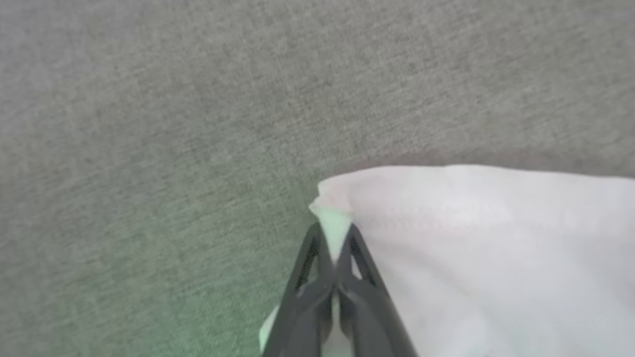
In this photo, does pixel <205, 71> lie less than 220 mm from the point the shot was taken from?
yes
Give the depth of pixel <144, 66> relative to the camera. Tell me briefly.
Looks like 111 mm.
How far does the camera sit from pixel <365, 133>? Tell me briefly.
Maybe 108 mm.
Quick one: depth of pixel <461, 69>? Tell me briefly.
Somewhere near 106 mm.
